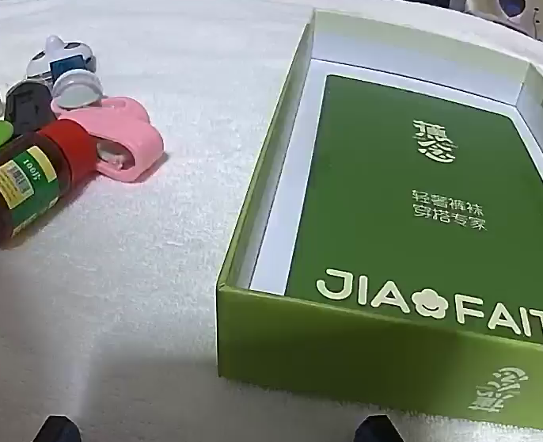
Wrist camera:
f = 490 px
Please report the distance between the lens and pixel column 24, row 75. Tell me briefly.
It's 29.5 cm away.
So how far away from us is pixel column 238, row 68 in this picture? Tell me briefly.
Depth: 29.9 cm.
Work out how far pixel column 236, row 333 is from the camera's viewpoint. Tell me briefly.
Depth: 11.1 cm.
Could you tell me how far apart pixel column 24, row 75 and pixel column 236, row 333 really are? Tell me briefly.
approx 27.5 cm
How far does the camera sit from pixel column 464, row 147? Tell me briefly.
That's 23.7 cm.
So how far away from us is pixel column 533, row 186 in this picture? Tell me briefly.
Its depth is about 21.7 cm.
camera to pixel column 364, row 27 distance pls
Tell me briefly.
Roughly 28.7 cm from the viewpoint.
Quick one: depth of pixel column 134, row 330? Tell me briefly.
13.9 cm or so.
